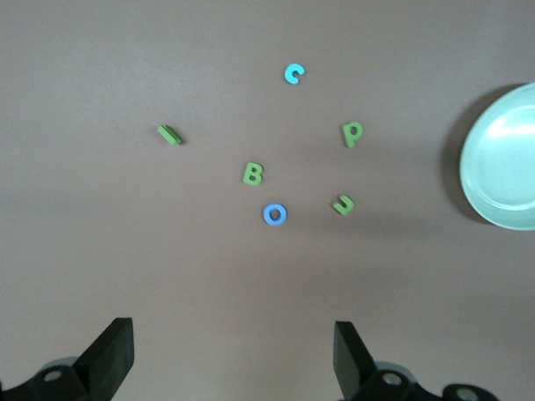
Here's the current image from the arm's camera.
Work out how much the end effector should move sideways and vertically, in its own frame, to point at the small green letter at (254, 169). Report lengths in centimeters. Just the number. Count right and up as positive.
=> [0.8, 8.9]
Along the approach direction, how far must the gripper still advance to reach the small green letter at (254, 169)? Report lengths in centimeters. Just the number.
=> 33.6
